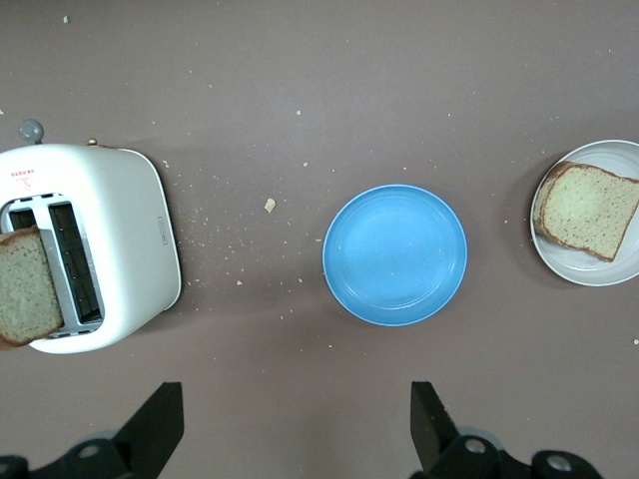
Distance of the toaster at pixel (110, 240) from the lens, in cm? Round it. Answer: Approx. 40 cm
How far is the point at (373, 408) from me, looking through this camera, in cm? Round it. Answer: Approx. 59 cm
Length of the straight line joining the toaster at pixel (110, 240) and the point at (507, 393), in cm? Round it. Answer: Approx. 58 cm
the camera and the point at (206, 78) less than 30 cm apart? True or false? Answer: False
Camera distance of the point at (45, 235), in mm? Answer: Approx. 396 mm
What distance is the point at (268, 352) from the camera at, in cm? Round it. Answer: Approx. 58 cm
